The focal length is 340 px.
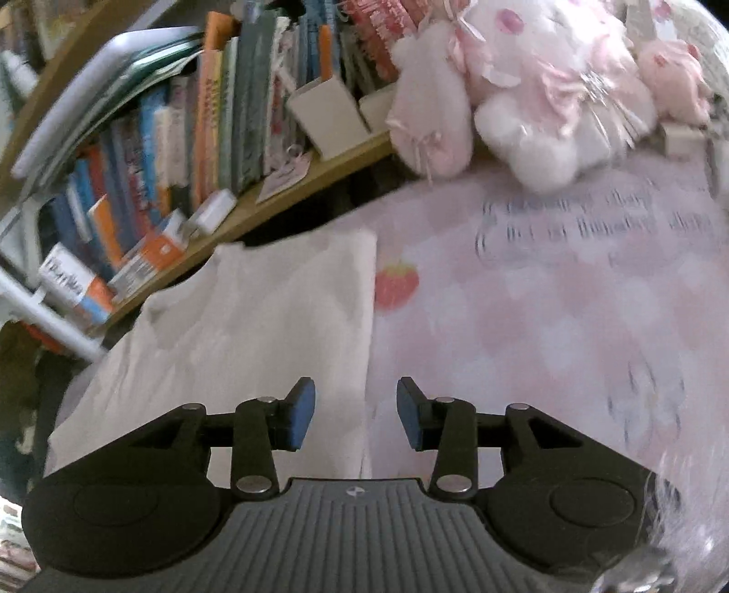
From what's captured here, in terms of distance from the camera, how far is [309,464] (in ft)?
0.59

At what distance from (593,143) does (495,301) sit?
0.13m

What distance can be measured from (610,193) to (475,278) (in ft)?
0.41

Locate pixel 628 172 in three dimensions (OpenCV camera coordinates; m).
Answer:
(0.206, -0.098, 0.176)

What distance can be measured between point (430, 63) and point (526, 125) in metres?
0.08

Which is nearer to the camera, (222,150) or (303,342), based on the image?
(303,342)

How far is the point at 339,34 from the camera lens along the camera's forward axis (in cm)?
25.3

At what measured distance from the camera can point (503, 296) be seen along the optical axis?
0.19 metres

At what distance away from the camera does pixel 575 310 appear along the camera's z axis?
0.513 feet

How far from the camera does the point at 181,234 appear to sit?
38.6cm

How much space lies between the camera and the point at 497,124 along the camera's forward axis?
187mm

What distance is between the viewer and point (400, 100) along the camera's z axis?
9.42 inches

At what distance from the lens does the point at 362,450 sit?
0.17m

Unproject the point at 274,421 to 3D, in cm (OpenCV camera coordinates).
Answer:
(-2.2, 3.3, 9.0)

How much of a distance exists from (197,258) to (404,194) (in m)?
0.25

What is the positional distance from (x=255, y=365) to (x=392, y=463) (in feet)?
0.44

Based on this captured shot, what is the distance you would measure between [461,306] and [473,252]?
0.04m

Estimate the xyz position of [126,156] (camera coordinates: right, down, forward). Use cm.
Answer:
(-27.7, -18.0, 32.1)

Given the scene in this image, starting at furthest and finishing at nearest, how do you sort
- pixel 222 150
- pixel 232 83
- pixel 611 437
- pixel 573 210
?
pixel 222 150 > pixel 232 83 > pixel 573 210 > pixel 611 437

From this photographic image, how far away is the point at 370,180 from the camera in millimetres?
335

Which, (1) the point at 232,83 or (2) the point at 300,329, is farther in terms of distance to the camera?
(1) the point at 232,83

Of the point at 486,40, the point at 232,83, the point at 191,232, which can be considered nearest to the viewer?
the point at 486,40

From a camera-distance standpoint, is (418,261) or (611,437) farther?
(418,261)
